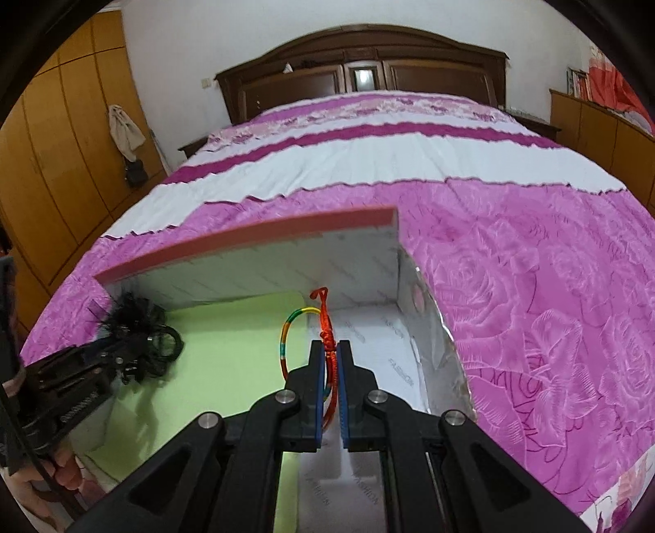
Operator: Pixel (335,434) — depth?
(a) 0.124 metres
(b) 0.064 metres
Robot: (a) 0.124 metres
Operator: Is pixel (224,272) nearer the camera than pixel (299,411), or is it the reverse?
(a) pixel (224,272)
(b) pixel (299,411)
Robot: (b) pixel (299,411)
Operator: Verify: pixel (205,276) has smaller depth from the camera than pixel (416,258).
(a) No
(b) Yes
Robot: (b) Yes
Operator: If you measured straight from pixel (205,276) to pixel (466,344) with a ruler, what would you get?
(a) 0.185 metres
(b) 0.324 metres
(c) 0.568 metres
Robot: (a) 0.185 metres
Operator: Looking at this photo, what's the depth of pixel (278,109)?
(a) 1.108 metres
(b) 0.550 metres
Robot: (a) 1.108 metres
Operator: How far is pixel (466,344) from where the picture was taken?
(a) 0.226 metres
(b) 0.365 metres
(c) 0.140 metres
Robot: (c) 0.140 metres
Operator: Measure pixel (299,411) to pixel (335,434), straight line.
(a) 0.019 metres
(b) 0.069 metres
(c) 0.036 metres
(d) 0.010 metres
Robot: (b) 0.069 metres
